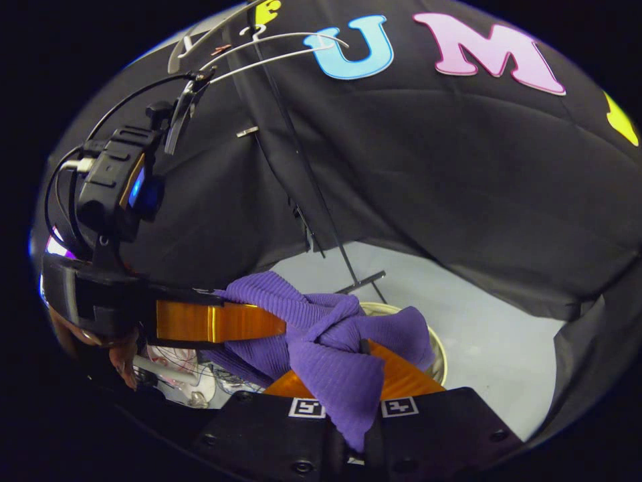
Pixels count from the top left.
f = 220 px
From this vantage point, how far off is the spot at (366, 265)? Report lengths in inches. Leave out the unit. 35.9
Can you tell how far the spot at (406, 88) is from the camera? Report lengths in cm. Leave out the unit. 40.5
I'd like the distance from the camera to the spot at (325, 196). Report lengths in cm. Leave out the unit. 103.5
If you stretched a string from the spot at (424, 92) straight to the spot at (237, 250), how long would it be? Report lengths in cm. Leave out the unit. 118.3
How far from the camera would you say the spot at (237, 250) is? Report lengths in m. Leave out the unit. 1.164
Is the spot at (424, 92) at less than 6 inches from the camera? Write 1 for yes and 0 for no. 0
